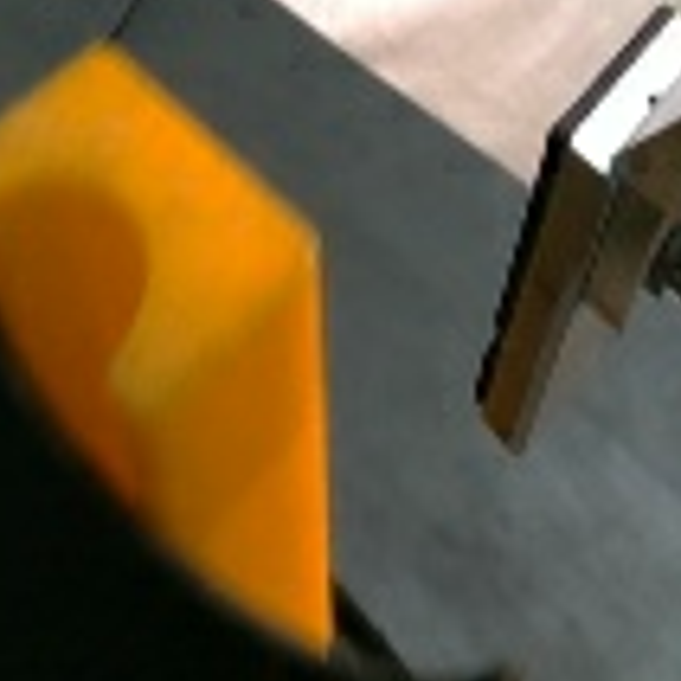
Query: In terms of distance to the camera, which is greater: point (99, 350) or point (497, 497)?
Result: The farther one is point (497, 497).
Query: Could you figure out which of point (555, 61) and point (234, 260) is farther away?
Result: Farther: point (555, 61)
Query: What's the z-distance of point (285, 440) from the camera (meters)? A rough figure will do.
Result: Looks like 0.13 meters.
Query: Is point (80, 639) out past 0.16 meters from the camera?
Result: no
